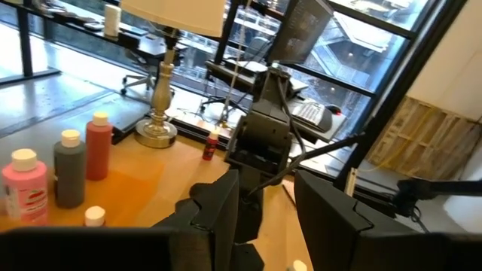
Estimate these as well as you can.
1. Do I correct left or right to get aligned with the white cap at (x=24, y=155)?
Left
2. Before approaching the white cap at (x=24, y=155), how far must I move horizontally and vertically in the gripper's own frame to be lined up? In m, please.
0.331 m to the left, 0.089 m down
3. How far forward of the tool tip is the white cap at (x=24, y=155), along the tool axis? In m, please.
0.225 m
